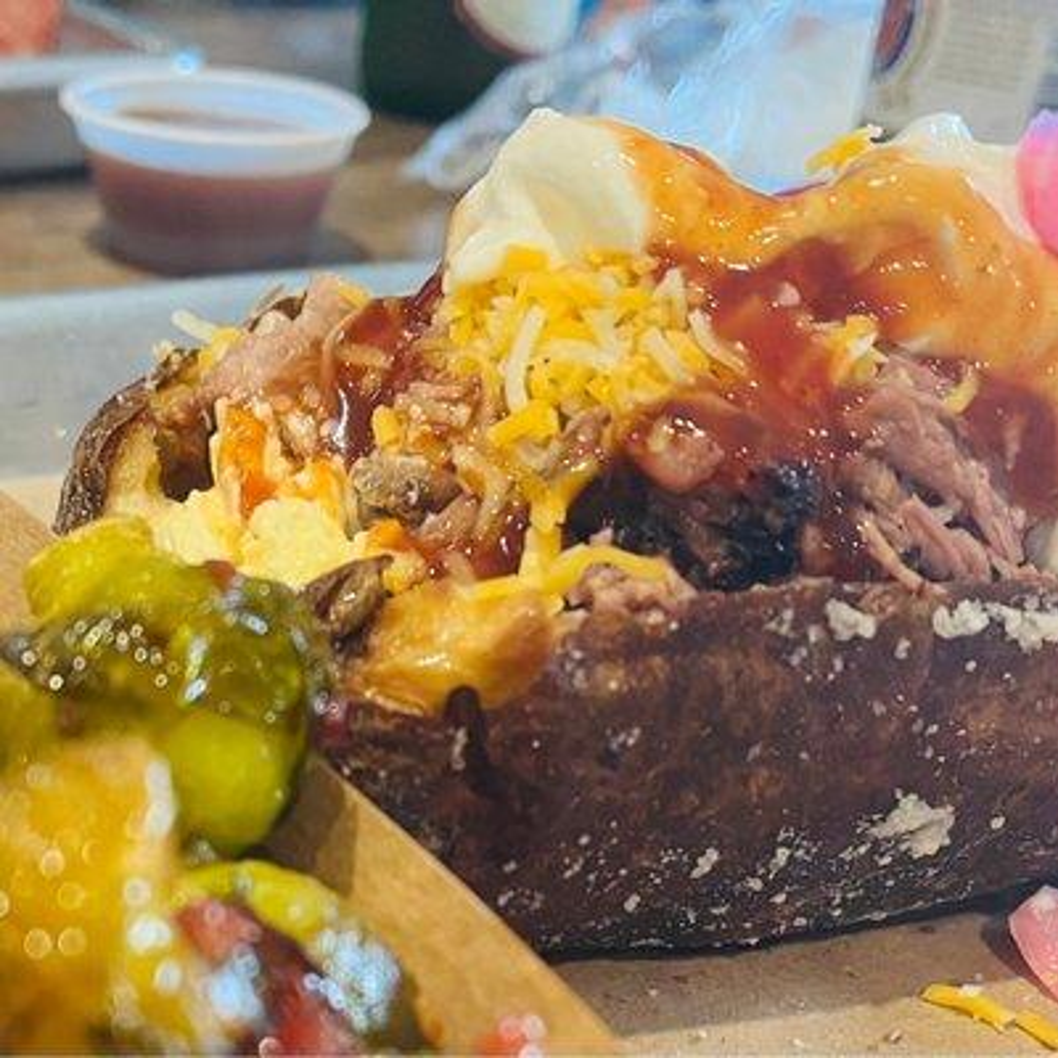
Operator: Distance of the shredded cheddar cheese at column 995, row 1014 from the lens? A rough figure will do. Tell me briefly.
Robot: About 0.33 m from the camera.
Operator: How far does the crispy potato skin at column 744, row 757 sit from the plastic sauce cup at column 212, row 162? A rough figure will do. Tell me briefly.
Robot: Looks like 0.26 m.
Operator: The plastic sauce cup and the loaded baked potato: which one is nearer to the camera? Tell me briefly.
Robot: That would be the loaded baked potato.
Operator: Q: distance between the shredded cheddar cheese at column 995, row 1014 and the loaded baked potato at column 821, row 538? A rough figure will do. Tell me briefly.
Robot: Roughly 0.06 m.
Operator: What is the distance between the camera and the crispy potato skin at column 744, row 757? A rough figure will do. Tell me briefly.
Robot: Its depth is about 0.31 m.
